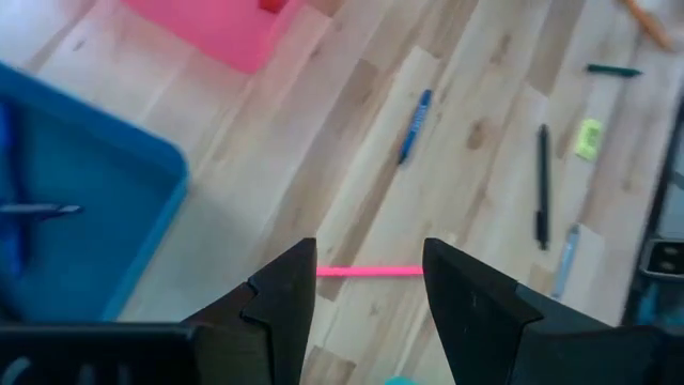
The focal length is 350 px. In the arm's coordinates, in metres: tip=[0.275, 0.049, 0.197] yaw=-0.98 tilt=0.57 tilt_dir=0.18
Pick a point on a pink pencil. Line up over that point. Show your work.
Pink pencil: pixel (326, 271)
Spot straight below the gripper: (298, 256)
Gap right in the image ≈ 0.026 m
Gap up in the image ≈ -0.013 m
Image right, in the arm's axes = (cos(yaw), sin(yaw)) = (cos(-0.98), sin(-0.98)) = (0.557, -0.830)
Image up, in the arm's axes = (-sin(yaw), cos(yaw)) = (0.830, 0.557)
Move = gap right * image right + gap up * image up = 0.026 * (0.557, -0.830) + (-0.013) * (0.830, 0.557) = (0.004, -0.029) m
Goal = tip + move = (0.275, 0.049) + (0.004, -0.029) = (0.279, 0.020) m
Length of the move = sqrt(0.004^2 + (-0.029)^2) = 0.029 m
Already lined up (within 0.02 m)? 0.029 >= 0.02, so no
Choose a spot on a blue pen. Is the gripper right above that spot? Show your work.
Blue pen: pixel (423, 106)
Spot straight below the gripper: (298, 256)
Gap right in the image ≈ 0.129 m
Gap up in the image ≈ 0.157 m
Image right, in the arm's axes = (cos(yaw), sin(yaw)) = (cos(-0.98), sin(-0.98)) = (0.557, -0.830)
Image up, in the arm's axes = (-sin(yaw), cos(yaw)) = (0.830, 0.557)
Move = gap right * image right + gap up * image up = 0.129 * (0.557, -0.830) + 0.157 * (0.830, 0.557) = (0.202, -0.020) m
Goal = tip + move = (0.275, 0.049) + (0.202, -0.020) = (0.477, 0.029) m
Length of the move = sqrt(0.202^2 + (-0.020)^2) = 0.203 m
Lined up (within 0.02 m)? 0.203 >= 0.02, so no
